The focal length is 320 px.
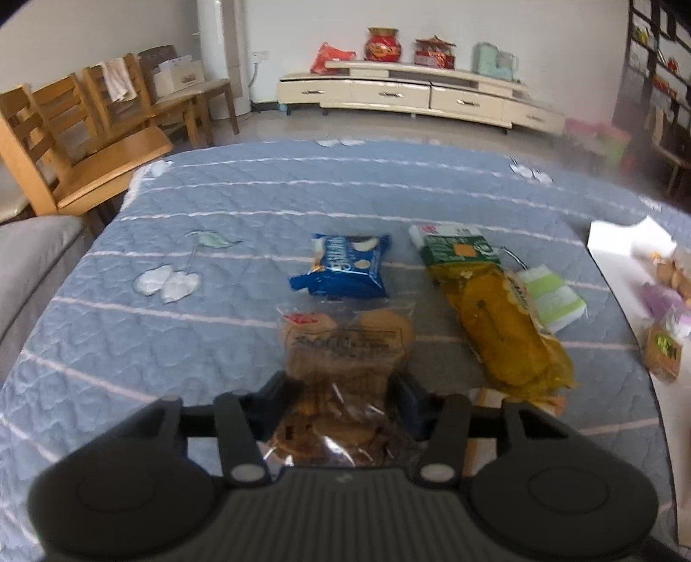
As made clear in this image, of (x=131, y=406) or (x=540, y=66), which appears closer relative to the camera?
(x=131, y=406)

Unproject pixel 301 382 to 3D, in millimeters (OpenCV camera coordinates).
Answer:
(-17, 30, 130)

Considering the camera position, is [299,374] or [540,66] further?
[540,66]

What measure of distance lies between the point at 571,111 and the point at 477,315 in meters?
2.897

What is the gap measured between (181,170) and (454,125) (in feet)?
7.356

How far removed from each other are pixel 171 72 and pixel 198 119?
36.5cm

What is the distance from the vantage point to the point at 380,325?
0.153 m

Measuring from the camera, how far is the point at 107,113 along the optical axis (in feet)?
3.489

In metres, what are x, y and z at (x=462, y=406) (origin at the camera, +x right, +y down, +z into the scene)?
(0.035, 0.029, 0.090)

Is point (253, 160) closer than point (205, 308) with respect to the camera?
No

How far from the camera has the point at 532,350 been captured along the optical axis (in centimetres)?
14.1

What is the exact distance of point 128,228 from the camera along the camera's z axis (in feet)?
0.907

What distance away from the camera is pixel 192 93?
1.299m

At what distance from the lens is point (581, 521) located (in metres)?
0.038

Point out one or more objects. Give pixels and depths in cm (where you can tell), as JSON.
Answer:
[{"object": "cream cabinet", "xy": [410, 93], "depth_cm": 184.6}, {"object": "grey sofa", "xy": [30, 260]}, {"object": "blue quilted cloth", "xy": [216, 203], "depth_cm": 29.2}, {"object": "green-and-white pack", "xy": [550, 298], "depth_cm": 18.0}, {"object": "yellow bag", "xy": [505, 324], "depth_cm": 14.8}, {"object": "blue cookie pack", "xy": [346, 268], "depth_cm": 19.3}]

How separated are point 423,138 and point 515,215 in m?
1.805

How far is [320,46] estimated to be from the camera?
1.813m

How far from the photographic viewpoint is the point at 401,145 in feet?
1.258
